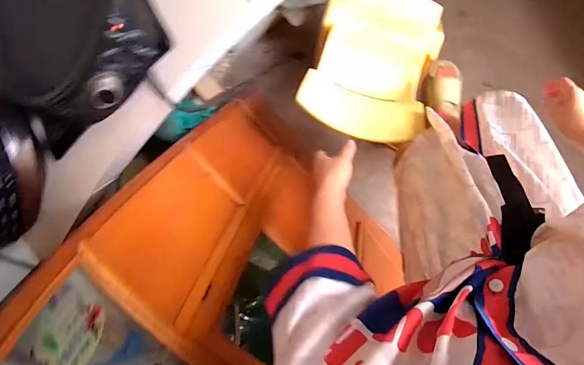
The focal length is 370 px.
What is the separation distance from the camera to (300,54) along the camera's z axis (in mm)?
1111

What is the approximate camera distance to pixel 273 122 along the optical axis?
110.4 centimetres

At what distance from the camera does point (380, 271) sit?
38.29 inches

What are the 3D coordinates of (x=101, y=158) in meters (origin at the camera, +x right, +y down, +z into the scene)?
(-0.290, -0.027, 0.508)

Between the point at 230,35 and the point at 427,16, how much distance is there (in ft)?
2.00

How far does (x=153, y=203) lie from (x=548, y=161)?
655 millimetres

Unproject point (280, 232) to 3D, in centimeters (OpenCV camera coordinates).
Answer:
(-2.6, 10.8, 80.8)

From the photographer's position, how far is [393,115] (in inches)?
30.14

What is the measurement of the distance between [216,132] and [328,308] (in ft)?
1.96

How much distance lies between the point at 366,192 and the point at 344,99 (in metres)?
0.57

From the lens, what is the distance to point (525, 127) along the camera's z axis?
58.4 centimetres

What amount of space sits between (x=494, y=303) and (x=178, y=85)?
1.452 feet

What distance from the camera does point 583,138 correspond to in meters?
0.36

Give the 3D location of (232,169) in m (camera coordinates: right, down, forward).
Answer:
(-0.132, -0.027, 0.819)

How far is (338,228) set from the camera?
0.49 metres

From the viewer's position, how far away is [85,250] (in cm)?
43.5

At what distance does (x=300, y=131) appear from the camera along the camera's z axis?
112.8 cm
